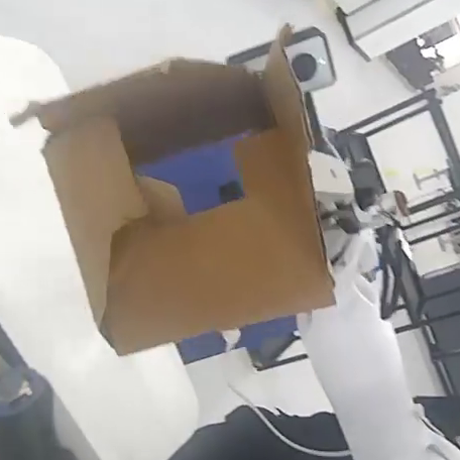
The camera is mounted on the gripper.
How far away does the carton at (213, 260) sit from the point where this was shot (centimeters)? 16.2 cm
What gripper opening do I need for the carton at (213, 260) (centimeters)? 8.6 cm
